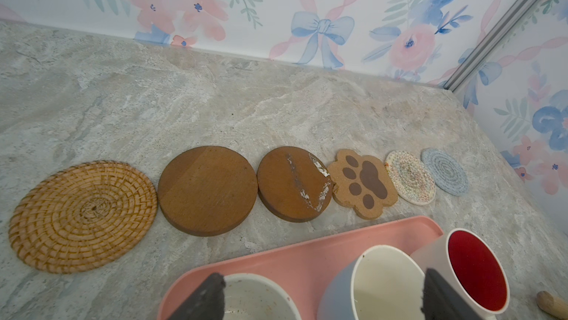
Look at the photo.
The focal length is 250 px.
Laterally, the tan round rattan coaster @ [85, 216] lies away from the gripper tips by 22.3 cm to the left.
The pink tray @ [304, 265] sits 28.2 cm from the camera.
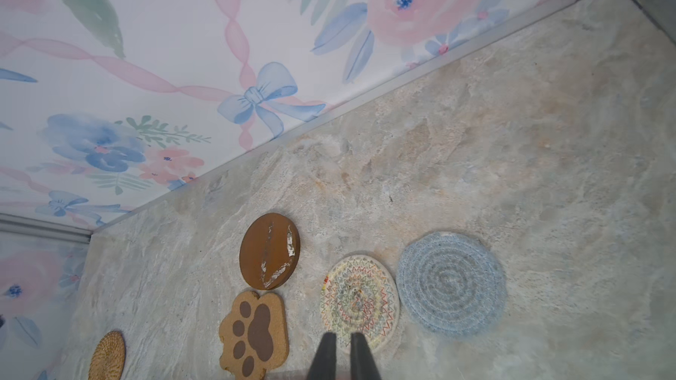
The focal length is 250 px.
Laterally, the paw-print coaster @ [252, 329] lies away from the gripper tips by 13.7 cm to the left.
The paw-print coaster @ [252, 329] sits 36.9 cm from the camera.
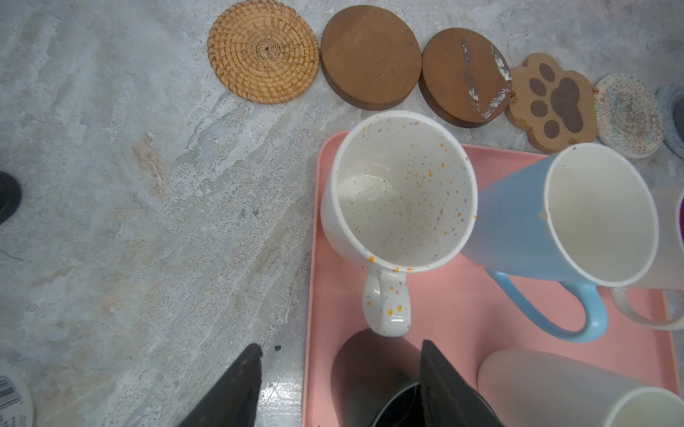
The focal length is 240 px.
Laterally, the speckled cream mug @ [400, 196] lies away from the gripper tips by 6.0 cm to the right.
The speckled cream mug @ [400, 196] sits 22.8 cm from the camera.
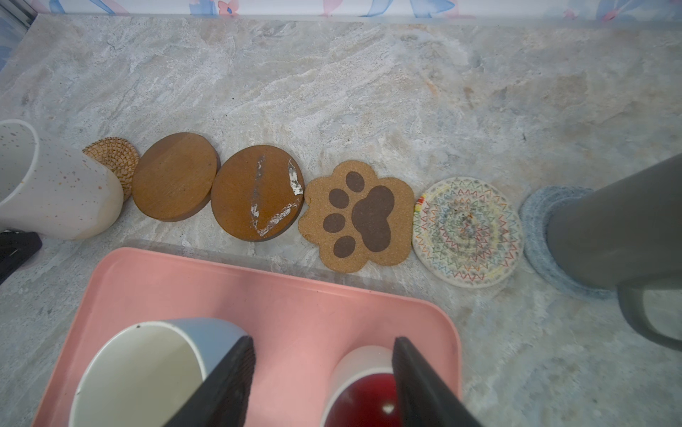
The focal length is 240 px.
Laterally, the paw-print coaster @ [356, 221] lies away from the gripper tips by 3.2 cm to the right.
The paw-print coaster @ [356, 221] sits 26.3 cm from the camera.
